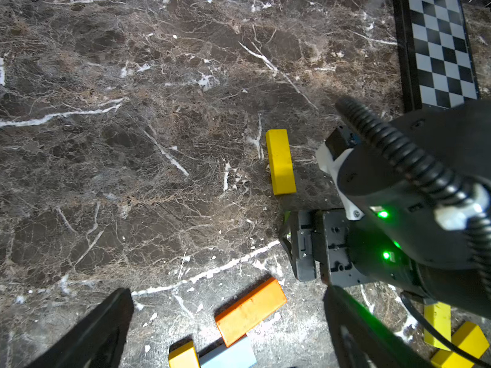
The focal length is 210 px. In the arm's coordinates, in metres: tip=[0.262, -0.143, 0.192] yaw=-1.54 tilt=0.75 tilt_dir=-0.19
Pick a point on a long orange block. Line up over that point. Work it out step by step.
Long orange block: at (249, 310)
Where the gripper would land: (198, 258)
Error right in the image ≈ 0.064 m
Error up in the image ≈ -0.057 m
Image right, in the arm's axes = (cos(yaw), sin(yaw)) = (cos(-1.54), sin(-1.54)) = (0.031, -1.000)
Image up, in the arm's axes = (-sin(yaw), cos(yaw)) = (1.000, 0.031)
Move = error right × image right + error up × image up = 0.064 × (0.031, -1.000) + (-0.057) × (1.000, 0.031) = (-0.055, -0.066) m
Target = tip + move = (0.262, -0.143) + (-0.055, -0.066) = (0.207, -0.209) m
Length of the move = √((-0.055)² + (-0.066)²) = 0.086 m
Lined up to begin with (within 0.02 m)? 0.086 ≥ 0.02, so no
